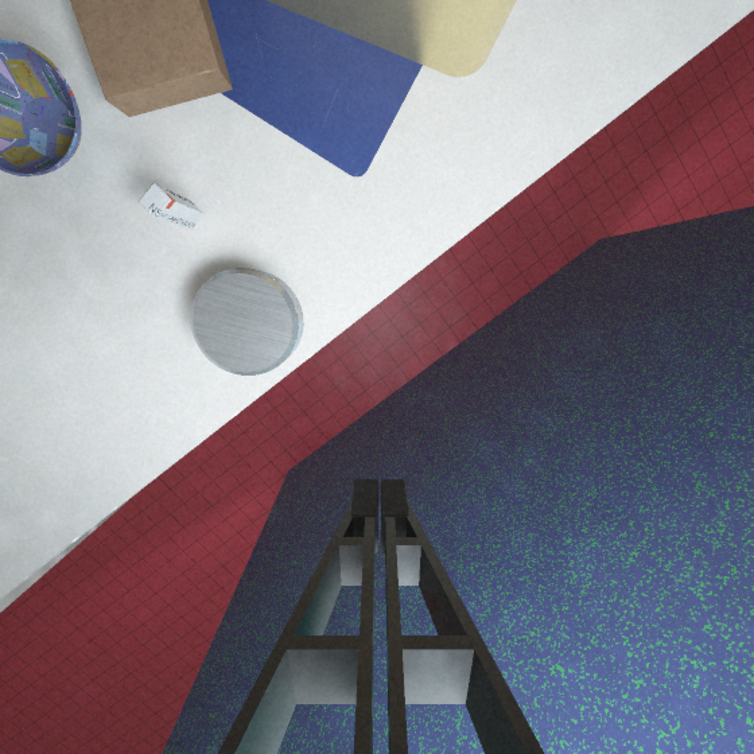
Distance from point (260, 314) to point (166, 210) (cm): 9.3 cm
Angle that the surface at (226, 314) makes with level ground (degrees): 0 deg
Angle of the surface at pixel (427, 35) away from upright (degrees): 0 deg
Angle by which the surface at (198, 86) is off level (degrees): 90 deg
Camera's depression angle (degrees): 77 deg
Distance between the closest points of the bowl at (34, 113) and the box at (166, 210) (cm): 6.3 cm
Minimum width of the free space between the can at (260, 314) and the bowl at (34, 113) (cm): 12.0 cm
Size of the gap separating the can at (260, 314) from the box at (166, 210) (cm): 4.5 cm
